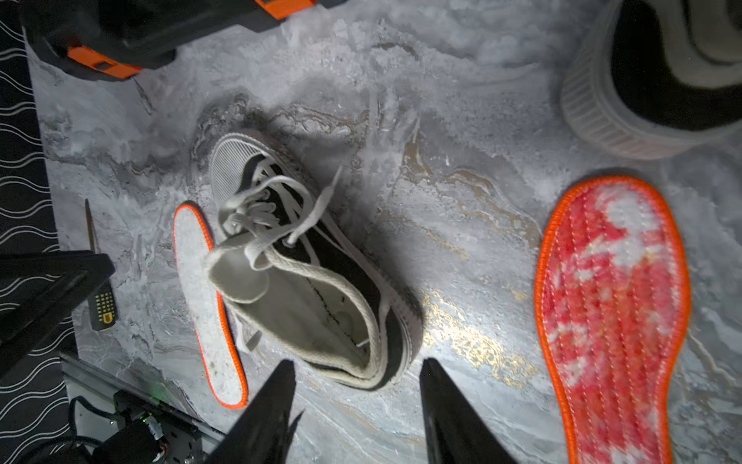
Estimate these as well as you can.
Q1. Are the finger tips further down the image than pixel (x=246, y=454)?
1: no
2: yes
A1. 1

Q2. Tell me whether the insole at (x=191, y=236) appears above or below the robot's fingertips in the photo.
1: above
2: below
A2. 1

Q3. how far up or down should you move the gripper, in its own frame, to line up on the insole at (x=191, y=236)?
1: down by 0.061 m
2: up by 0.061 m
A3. 1

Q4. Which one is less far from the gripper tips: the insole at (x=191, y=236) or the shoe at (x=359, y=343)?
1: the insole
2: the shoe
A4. 2

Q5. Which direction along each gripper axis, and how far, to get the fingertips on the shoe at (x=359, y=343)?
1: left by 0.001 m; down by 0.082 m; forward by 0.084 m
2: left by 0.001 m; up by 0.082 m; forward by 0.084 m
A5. 1

